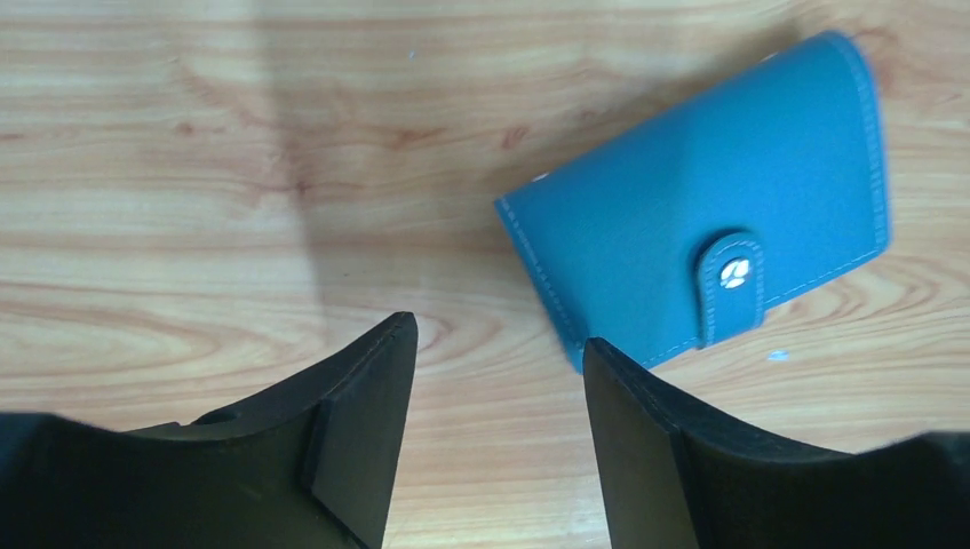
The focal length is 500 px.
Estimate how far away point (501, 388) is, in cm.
18.4
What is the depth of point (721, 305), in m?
0.148
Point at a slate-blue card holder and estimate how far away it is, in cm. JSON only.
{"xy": [708, 216], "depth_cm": 13.9}
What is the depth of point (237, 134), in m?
0.137
